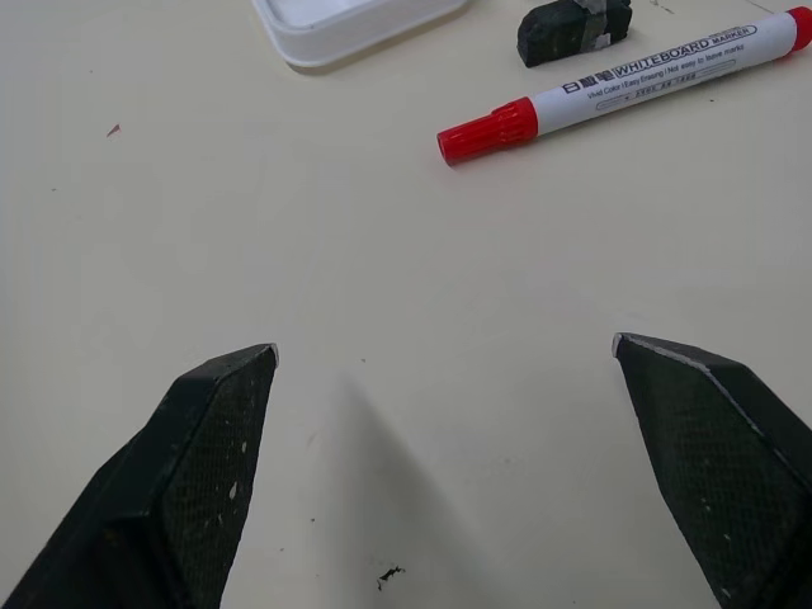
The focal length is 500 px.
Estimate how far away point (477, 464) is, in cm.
11.6
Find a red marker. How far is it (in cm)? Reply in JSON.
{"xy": [621, 84], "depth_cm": 15.5}
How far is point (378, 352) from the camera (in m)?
0.134
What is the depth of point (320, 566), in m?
0.112
